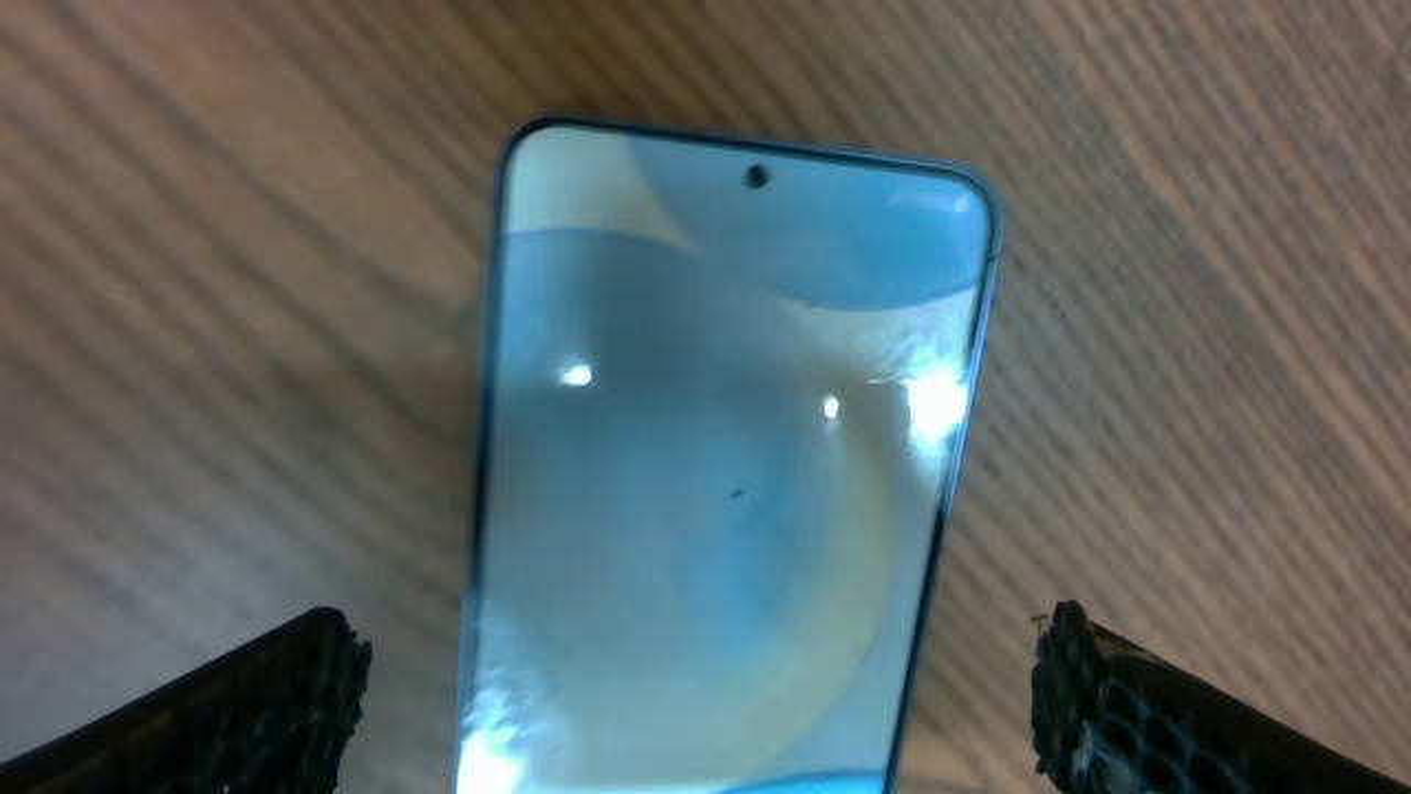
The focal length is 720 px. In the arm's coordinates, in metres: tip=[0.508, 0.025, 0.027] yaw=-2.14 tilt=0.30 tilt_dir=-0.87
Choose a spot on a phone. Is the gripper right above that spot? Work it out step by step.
Phone: at (741, 283)
Going straight down, the gripper lands at: (690, 585)
Gap right in the image ≈ 0.007 m
Gap up in the image ≈ 0.048 m
Image right, in the arm's axes = (cos(yaw), sin(yaw)) = (cos(-2.14), sin(-2.14)) = (-0.539, -0.842)
Image up, in the arm's axes = (-sin(yaw), cos(yaw)) = (0.842, -0.539)
Move = gap right × image right + gap up × image up = 0.007 × (-0.539, -0.842) + 0.048 × (0.842, -0.539) = (0.037, -0.032) m
Target = tip + move = (0.508, 0.025) + (0.037, -0.032) = (0.545, -0.007) m
Distance to move = √(0.037² + (-0.032)²) = 0.049 m
Lined up (within 0.02 m)? 0.049 ≥ 0.02, so no
